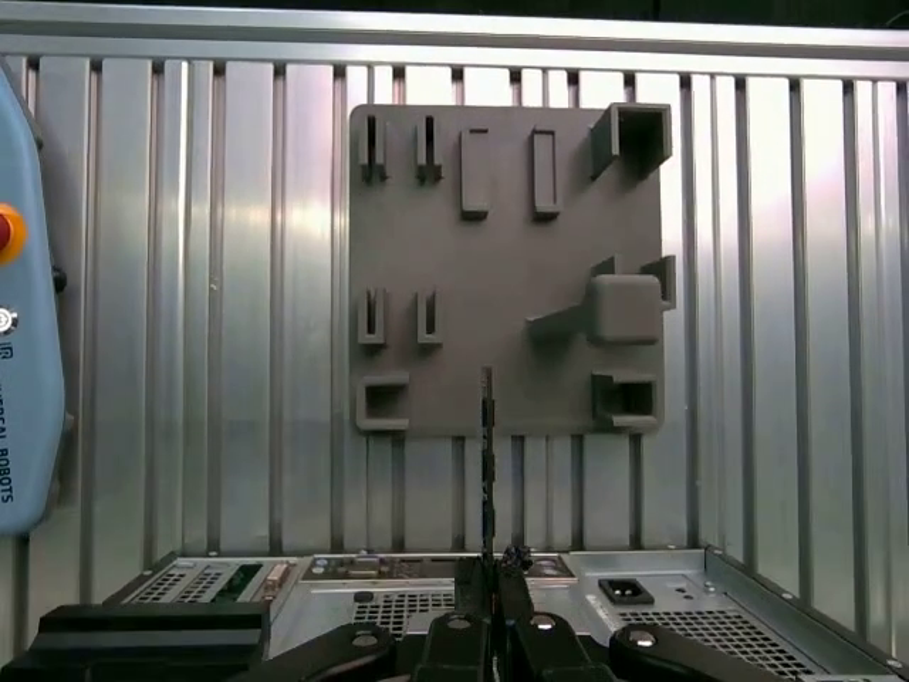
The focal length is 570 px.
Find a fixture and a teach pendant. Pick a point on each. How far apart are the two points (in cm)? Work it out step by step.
Fixture: at (499, 283), depth ≈ 36.9 cm
Teach pendant: at (22, 357), depth ≈ 31.6 cm
Offset in the image plane ≈ 27.9 cm
Depth offset = 36.9 - 31.6 = 5.3 cm
Distance = sqrt(offset in the image plane^2 + depth offset^2) = sqrt(27.9^2 + 5.3^2) = 28.4 cm
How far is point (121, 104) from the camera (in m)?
0.36
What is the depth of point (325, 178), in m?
0.37
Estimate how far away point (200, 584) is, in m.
0.31
